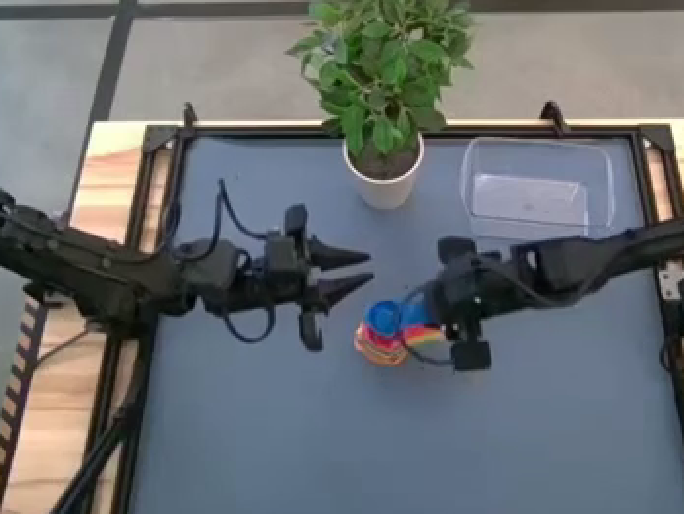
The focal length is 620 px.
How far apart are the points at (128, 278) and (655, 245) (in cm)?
61.6
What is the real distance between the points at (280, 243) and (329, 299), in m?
0.11
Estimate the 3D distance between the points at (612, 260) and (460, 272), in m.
0.17
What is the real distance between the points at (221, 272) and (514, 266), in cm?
33.3
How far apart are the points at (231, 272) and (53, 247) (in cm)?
20.2
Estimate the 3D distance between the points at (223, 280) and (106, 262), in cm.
15.1
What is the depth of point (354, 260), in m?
0.80
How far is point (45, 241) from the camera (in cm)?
70.2
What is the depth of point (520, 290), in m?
0.74
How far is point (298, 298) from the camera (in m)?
0.78
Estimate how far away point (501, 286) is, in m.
0.71
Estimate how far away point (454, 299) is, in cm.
78.7
